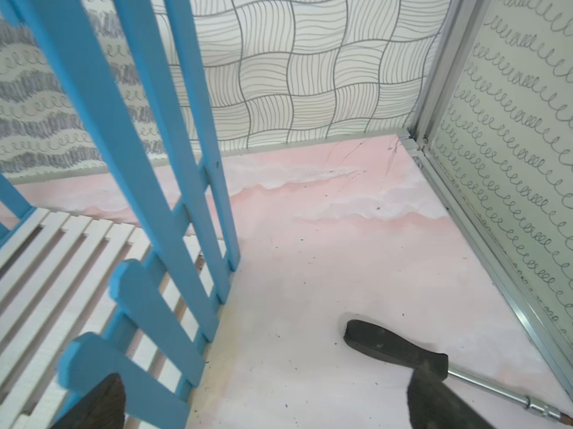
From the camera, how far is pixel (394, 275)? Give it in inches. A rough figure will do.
13 in
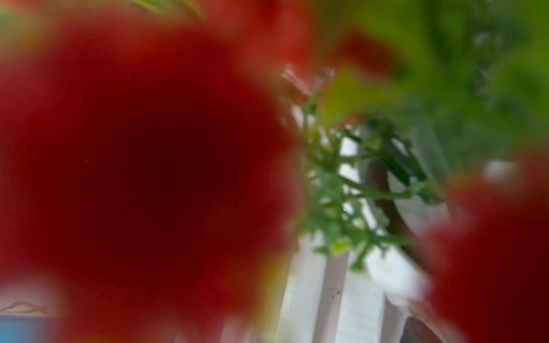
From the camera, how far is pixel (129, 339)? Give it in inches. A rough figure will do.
3 in
